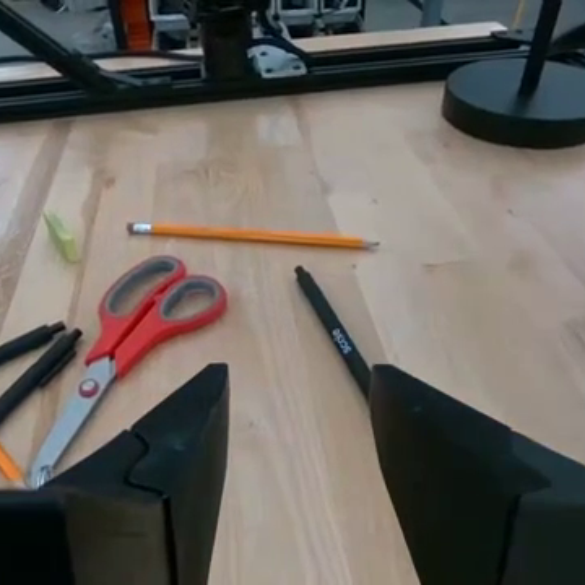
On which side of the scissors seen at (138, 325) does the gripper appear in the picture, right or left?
right
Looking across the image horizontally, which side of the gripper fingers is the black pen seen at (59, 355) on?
left
